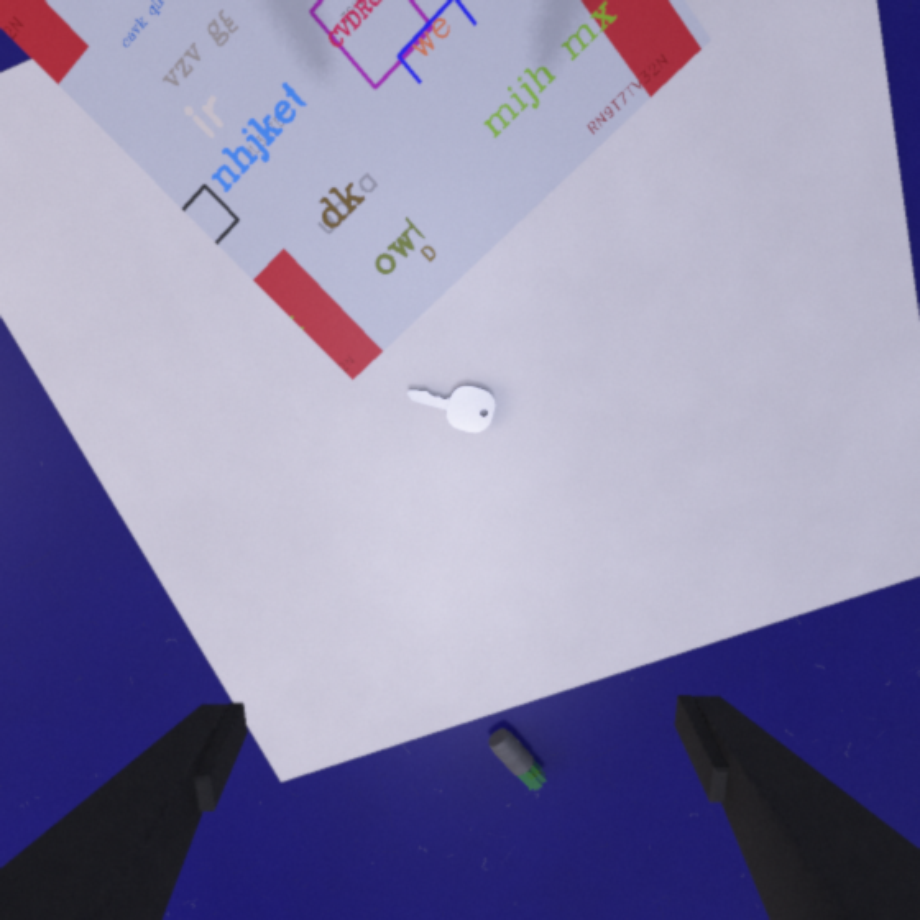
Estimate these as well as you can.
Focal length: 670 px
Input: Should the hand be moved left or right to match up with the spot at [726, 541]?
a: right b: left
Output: a
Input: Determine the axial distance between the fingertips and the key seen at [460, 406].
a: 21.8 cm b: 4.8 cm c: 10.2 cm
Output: a
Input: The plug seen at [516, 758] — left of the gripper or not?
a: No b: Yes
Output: a
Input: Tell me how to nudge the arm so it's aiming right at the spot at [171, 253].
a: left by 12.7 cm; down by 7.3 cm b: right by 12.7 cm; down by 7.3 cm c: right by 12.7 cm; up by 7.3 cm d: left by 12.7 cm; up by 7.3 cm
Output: d
